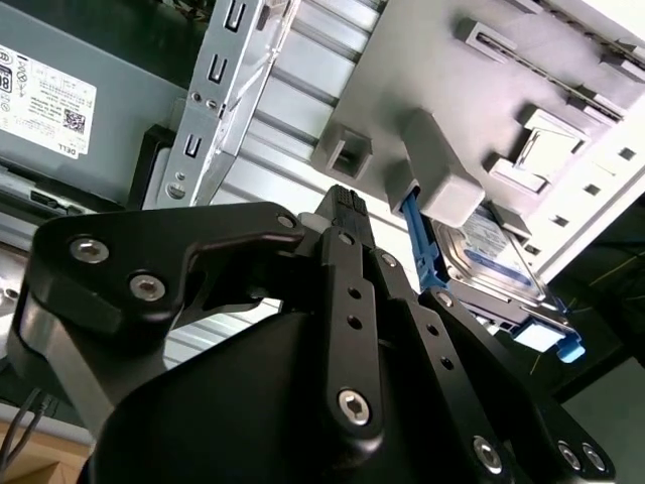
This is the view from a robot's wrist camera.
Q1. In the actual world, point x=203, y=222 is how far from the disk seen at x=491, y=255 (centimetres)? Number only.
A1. 24.9

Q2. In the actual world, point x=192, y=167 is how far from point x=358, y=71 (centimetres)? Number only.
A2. 19.0

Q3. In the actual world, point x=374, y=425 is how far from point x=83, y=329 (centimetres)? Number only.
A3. 5.2

